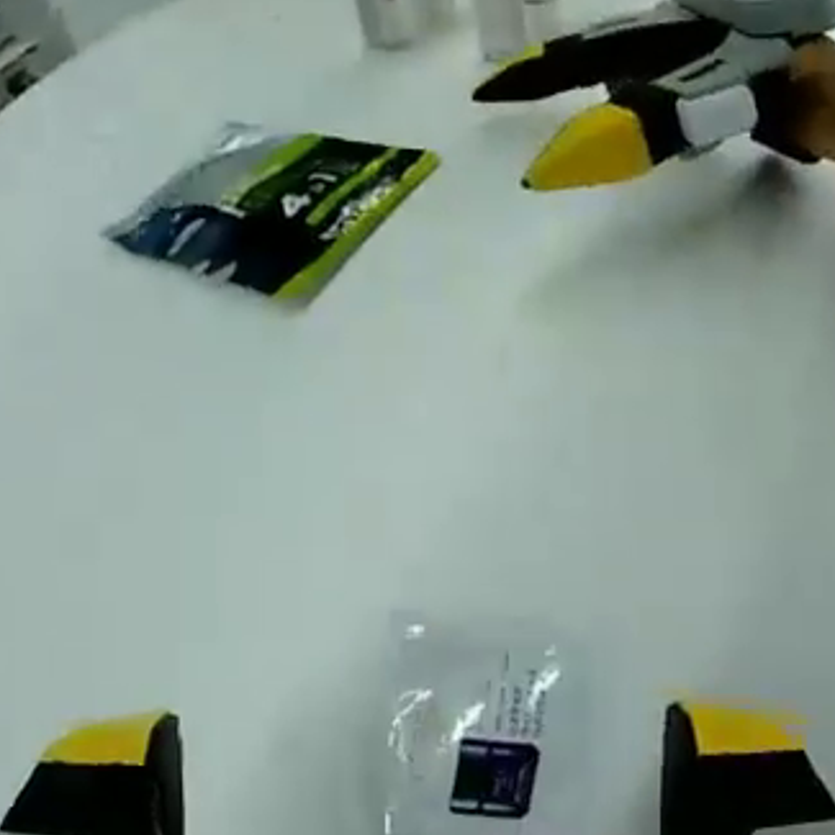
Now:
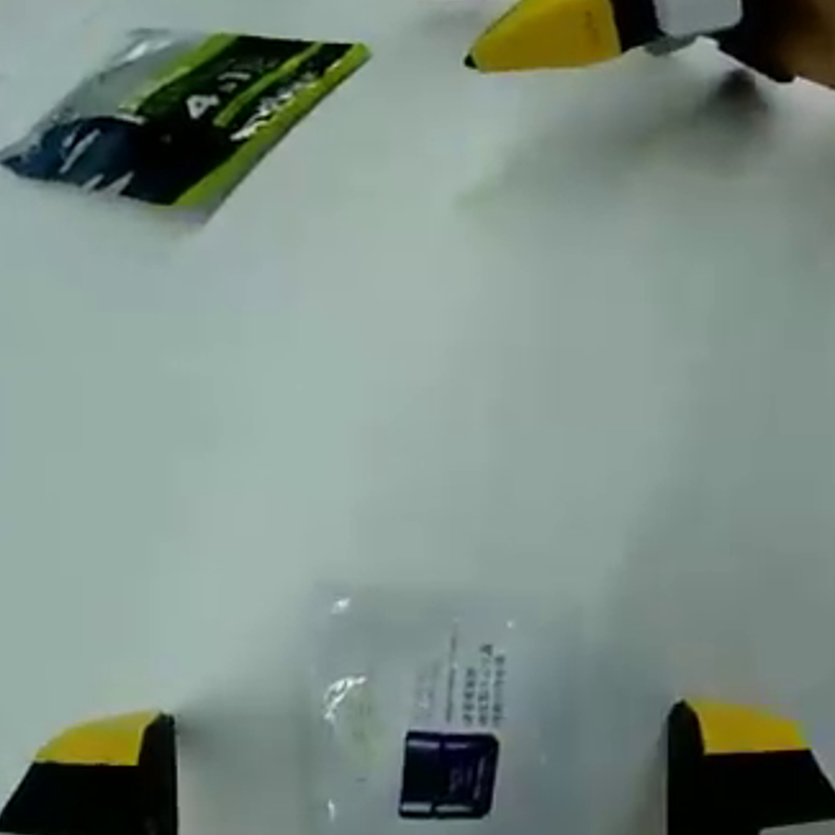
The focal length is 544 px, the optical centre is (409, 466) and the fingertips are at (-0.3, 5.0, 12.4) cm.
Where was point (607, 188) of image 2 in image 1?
[659, 278]
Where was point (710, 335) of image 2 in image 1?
[741, 410]
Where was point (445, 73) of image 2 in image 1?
[508, 178]
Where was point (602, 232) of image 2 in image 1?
[649, 323]
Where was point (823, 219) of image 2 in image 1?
out of view
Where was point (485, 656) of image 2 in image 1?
[530, 677]
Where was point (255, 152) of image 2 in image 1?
[345, 251]
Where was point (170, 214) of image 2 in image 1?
[272, 303]
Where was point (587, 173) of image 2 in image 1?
[640, 265]
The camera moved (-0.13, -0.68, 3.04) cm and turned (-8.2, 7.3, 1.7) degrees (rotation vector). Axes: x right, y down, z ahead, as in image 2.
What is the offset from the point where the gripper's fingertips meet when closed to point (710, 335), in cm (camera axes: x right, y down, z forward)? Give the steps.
Match in image 1: (741, 410)
Lens distortion: too large to triangulate
Depth by eye ≈ 14.2 cm
Right of the camera ≈ 9.0 cm
Down from the camera ≈ -3.9 cm
From the fingertips = (right, down, depth) − fingertips = (9.0, -3.9, 14.2) − (-0.3, 5.0, 12.4) = (9.3, -8.9, 1.8) cm
Would the fingertips close on that exact spot? no
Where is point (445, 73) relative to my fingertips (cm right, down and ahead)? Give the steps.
Match in image 1: (508, 178)
Lens distortion: too large to triangulate
Depth by eye ≈ 17.9 cm
Right of the camera ≈ 1.5 cm
Down from the camera ≈ -16.1 cm
From the fingertips = (right, down, depth) − fingertips = (1.5, -16.1, 17.9) − (-0.3, 5.0, 12.4) = (1.8, -21.1, 5.5) cm
Would the fingertips close on that exact spot? no
